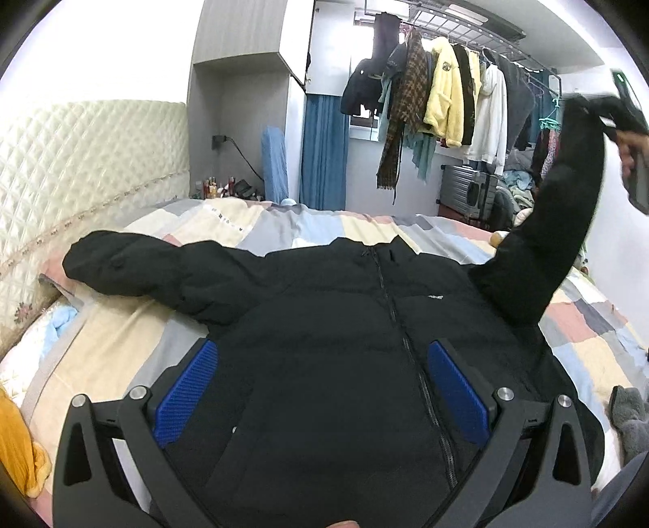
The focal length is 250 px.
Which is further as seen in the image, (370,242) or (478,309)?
(370,242)

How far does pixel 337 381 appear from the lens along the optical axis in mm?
255

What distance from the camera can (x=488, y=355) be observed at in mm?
290

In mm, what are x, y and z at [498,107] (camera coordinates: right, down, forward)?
(1076, -969, 989)

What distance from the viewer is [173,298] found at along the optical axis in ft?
1.104

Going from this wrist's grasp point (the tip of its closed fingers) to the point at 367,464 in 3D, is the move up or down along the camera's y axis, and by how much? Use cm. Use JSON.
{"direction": "down", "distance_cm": 13.5}

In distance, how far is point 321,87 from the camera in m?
1.661

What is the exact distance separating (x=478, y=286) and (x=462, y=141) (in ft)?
3.374

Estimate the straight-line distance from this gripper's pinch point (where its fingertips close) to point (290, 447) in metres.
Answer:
0.138

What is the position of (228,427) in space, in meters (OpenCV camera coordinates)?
(-0.091, 0.157, 0.196)

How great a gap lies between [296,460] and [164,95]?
1344 mm

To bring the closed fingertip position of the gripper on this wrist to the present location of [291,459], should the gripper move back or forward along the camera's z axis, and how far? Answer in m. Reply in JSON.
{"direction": "forward", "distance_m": 0.038}

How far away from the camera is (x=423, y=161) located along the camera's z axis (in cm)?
160.6

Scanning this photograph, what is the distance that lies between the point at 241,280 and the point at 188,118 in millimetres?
1031

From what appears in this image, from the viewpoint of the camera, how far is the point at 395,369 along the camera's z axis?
274 millimetres

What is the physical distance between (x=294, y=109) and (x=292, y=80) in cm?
22.0

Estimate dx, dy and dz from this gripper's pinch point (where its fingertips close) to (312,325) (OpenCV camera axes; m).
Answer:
(-0.013, 0.045, 0.211)

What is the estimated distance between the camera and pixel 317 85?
1652 millimetres

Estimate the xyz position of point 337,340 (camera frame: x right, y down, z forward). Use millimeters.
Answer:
(21, 95, 315)

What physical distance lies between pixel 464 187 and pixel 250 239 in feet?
5.964

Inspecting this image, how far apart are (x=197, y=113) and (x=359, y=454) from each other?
1.415 m

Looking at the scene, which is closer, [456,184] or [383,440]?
[383,440]

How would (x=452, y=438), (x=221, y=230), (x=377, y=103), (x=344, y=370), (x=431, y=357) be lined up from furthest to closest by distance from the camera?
1. (x=377, y=103)
2. (x=221, y=230)
3. (x=344, y=370)
4. (x=452, y=438)
5. (x=431, y=357)

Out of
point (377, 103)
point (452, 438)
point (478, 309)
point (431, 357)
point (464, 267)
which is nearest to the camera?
point (431, 357)

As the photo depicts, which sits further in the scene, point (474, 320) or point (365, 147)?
point (365, 147)

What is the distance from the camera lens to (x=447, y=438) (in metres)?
0.179

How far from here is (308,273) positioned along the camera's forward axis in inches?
18.44
